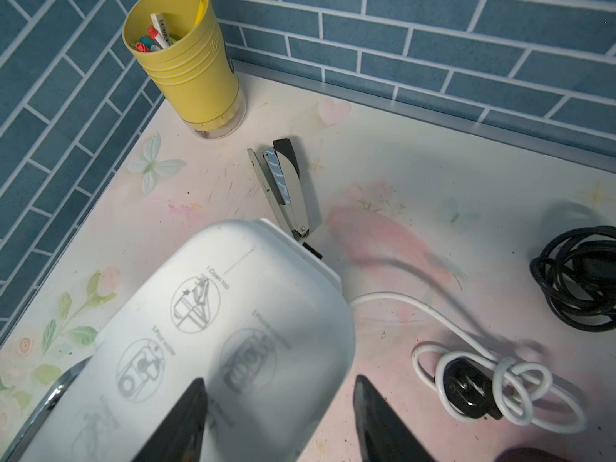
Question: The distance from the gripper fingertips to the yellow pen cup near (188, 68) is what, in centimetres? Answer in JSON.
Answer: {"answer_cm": 35.7}

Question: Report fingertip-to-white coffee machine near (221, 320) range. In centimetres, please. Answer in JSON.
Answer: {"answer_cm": 3.2}

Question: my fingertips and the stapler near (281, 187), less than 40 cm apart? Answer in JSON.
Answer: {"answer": true}

